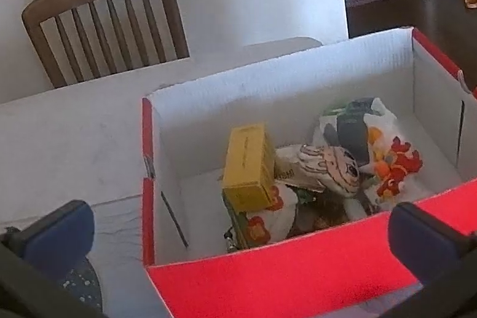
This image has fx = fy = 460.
Measured from the camera, the yellow box is 34.0cm away.
At full length, the yellow box measures close to 7.4cm.
The yellow box is roughly 3.8cm across.
